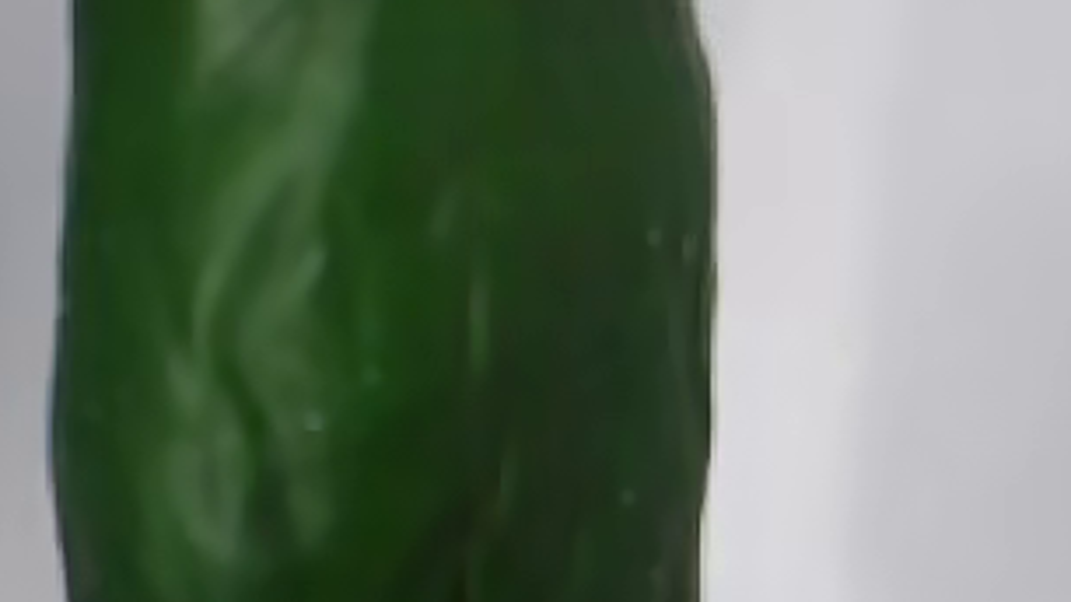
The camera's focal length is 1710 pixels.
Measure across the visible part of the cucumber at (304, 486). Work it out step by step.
Actual size ≈ 3.8 cm
Edges: (57, 486), (701, 486)
Size in the image = 701 - 57 = 644 px
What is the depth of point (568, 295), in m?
0.091
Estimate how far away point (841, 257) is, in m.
0.258
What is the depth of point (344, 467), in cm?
9.0
